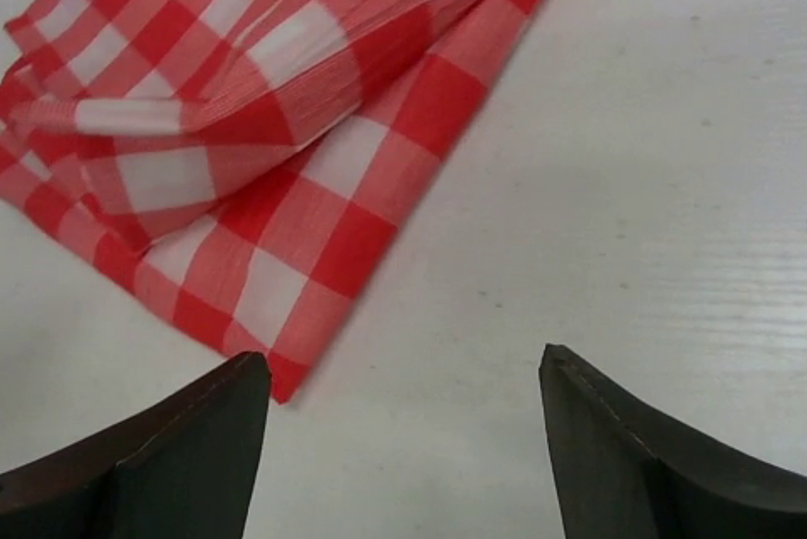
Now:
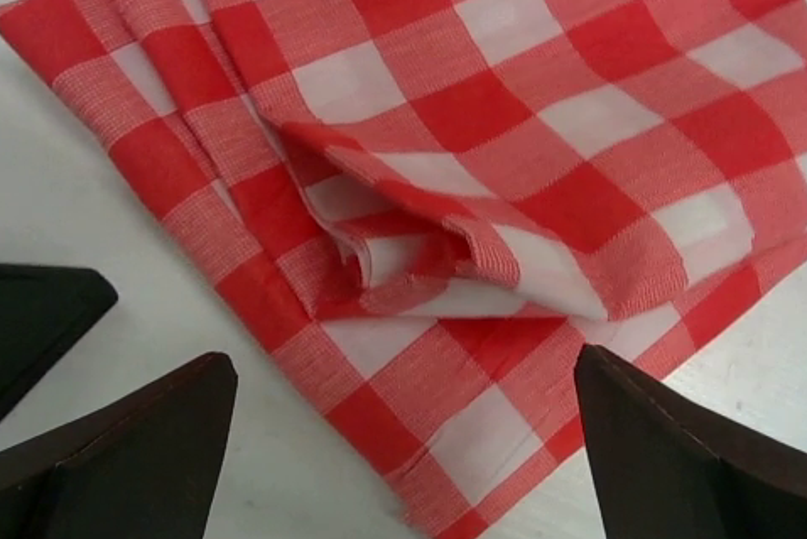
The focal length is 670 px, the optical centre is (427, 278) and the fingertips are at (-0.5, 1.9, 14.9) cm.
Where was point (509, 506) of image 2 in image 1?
[317, 339]
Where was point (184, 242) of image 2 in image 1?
[70, 246]
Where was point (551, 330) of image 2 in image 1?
[285, 186]
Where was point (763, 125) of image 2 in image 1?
out of view
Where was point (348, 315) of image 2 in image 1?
[146, 241]
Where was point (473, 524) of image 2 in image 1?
[284, 366]
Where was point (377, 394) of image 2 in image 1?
[189, 292]
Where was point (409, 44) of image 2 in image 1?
[175, 58]
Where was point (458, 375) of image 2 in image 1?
[231, 252]
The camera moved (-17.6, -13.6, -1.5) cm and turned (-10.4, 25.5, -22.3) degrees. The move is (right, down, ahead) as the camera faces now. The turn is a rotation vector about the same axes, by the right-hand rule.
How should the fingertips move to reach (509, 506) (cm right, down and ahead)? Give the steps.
Same point in image 1: (317, 339)
Lens distortion: small
Without the rotation = (317, 339) rotated by (10.4, -25.5, 22.3) degrees = (-26, 95)
Disparity in x = -26 - 509 = -535 px
Pixels from centre = -26 - 427 = -453 px
Depth = (focal length * move right - pixels from centre * move ahead) / disparity = (670 * (-17.6) - (-453) * (-1.5)) / (-535) = (-11792 - 679.5) / (-535) = -12471.5 / (-535) = 23.3 cm
Right of the camera = (x - centre x) * depth / focal length = (509 - 427) * 23.3 / 670 = 2.9 cm
Down from the camera = (y - centre y) * depth / focal length = (506 - 278) * 23.3 / 670 = 7.9 cm
From the fingertips = (right, down, depth) - fingertips = (2.9, 7.9, 23.3) - (-0.5, 1.9, 14.9) = (3.4, 6.0, 8.4) cm
Between the fingers? no
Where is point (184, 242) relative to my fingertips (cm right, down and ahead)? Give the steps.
Same point in image 1: (70, 246)
Lens distortion: small
Without the rotation = (70, 246) rotated by (10.4, -25.5, 22.3) degrees = (-413, -213)
Disparity in x = -413 - 184 = -597 px
Pixels from centre = -413 - 427 = -840 px
Depth = (focal length * move right - pixels from centre * move ahead) / disparity = (670 * (-17.6) - (-840) * (-1.5)) / (-597) = (-11792 - 1260) / (-597) = -13052 / (-597) = 21.9 cm
Right of the camera = (x - centre x) * depth / focal length = (184 - 427) * 21.9 / 670 = -7.9 cm
Down from the camera = (y - centre y) * depth / focal length = (242 - 278) * 21.9 / 670 = -1.2 cm
From the fingertips = (right, down, depth) - fingertips = (-7.9, -1.2, 21.9) - (-0.5, 1.9, 14.9) = (-7.4, -3.1, 7.0) cm
Between the fingers? no
